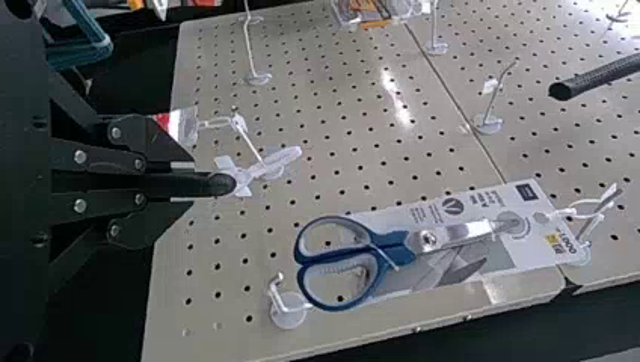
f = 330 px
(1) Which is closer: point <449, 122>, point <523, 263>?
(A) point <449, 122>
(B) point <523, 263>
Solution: (B)
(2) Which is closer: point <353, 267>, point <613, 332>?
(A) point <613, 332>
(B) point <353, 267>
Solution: (B)
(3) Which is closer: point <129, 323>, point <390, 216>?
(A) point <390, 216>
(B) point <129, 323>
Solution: (A)
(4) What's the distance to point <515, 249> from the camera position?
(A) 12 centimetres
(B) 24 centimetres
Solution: (B)
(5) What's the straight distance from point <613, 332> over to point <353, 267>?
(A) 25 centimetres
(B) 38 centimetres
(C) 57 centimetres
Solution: (A)
